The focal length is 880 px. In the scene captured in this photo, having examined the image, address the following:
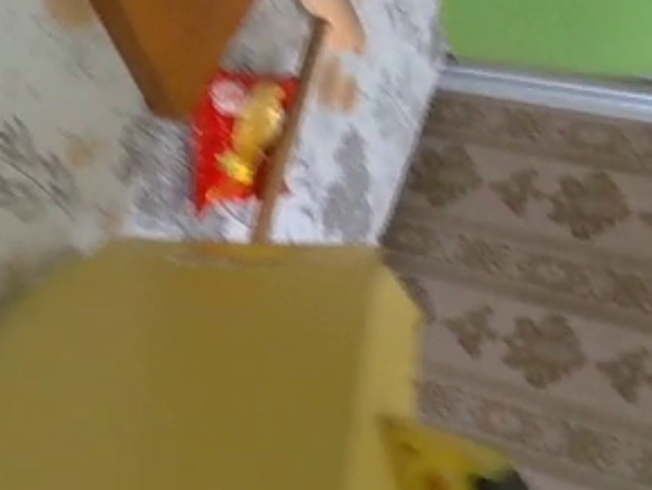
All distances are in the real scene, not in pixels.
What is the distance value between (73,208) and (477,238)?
513mm

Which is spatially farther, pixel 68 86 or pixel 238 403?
pixel 68 86

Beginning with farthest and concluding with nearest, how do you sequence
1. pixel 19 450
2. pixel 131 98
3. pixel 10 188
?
1. pixel 131 98
2. pixel 10 188
3. pixel 19 450

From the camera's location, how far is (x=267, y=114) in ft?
1.679

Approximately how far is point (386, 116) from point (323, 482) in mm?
552

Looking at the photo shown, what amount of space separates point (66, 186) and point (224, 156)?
110 mm

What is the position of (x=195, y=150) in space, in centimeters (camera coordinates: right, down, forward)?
(-7.2, -5.1, 47.2)

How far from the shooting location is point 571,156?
85.4cm

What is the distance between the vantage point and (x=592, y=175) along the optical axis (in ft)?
2.761

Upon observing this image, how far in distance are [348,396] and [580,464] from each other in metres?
0.534

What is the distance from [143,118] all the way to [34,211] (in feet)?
0.278

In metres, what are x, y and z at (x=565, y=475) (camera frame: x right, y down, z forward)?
(0.194, 0.190, 0.745)

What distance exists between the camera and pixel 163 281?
0.360m

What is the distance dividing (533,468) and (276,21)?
438mm

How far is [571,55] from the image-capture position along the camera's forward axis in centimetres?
28.3

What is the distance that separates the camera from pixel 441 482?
258mm

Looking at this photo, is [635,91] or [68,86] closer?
[68,86]

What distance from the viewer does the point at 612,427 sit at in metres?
0.750

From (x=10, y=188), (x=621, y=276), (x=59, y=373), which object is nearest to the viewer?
(x=59, y=373)

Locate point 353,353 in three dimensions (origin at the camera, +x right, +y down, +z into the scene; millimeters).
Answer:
(8, 36, 293)

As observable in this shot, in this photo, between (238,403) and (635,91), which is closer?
(238,403)

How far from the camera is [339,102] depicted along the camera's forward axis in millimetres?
658

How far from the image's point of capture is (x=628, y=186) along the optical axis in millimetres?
827
